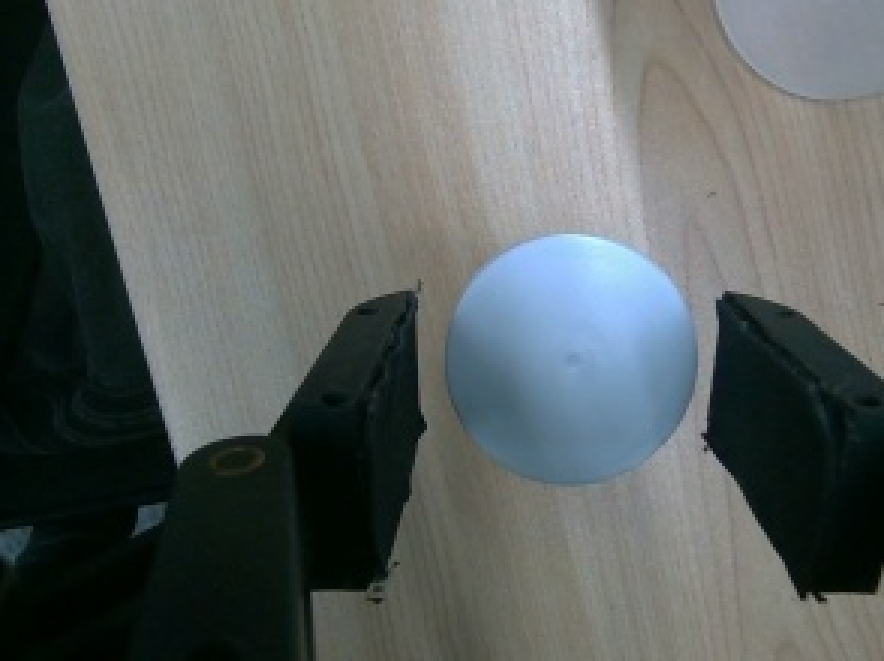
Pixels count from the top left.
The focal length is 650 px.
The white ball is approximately 35 millimeters in width.
